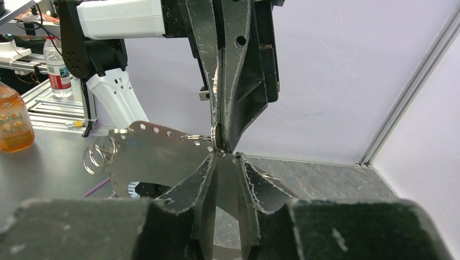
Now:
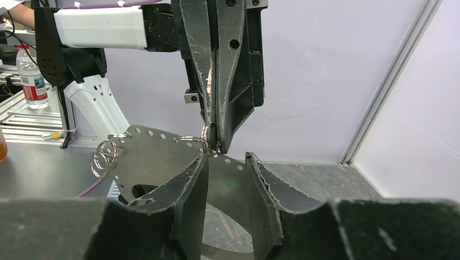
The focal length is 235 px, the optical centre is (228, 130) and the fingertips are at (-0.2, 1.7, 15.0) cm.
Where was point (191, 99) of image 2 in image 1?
[205, 97]
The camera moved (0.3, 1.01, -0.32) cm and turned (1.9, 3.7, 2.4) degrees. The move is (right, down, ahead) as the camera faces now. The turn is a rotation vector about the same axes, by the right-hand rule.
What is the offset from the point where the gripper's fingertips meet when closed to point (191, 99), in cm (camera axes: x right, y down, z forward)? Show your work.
Match in image 1: (205, 97)
Lens distortion: small
With the camera's turn undone = (205, 97) rotated by (-1.9, -3.7, -2.4) degrees = (188, 106)
Parallax in y = 106 - 99 = 7 px, too small to triangulate
Depth by eye ~ 23.6 cm
Right of the camera = (x - centre x) * depth / focal length = (191 - 228) * 23.6 / 235 = -3.7 cm
Down from the camera = (y - centre y) * depth / focal length = (99 - 130) * 23.6 / 235 = -3.1 cm
From the fingertips = (right, down, depth) - fingertips = (-3.7, -3.1, 23.6) - (-0.2, 1.7, 15.0) = (-3.5, -4.8, 8.6) cm
Is that point where the fingertips would close? no
